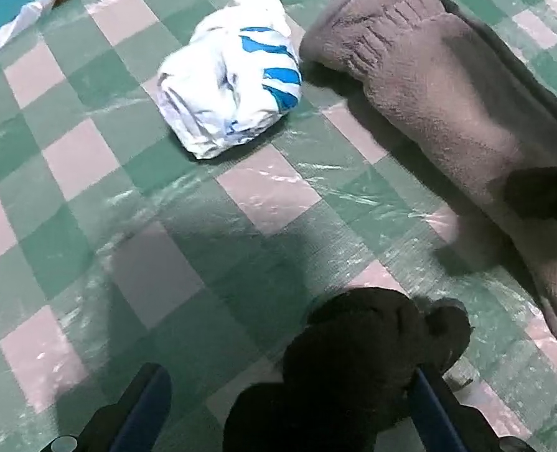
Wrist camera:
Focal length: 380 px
the white plastic bag at x=4, y=38 or the balled black sock at x=340, y=388 in front ... the balled black sock
Euclidean distance the white plastic bag at x=4, y=38 to the balled black sock at x=340, y=388 ... 393 mm
which nearer the point at x=531, y=225 vs the point at x=445, y=273 ... the point at x=531, y=225
camera range gap the point at x=312, y=120 over the point at x=450, y=316 ... 42 mm
camera depth of the point at x=503, y=211 ... 129 mm
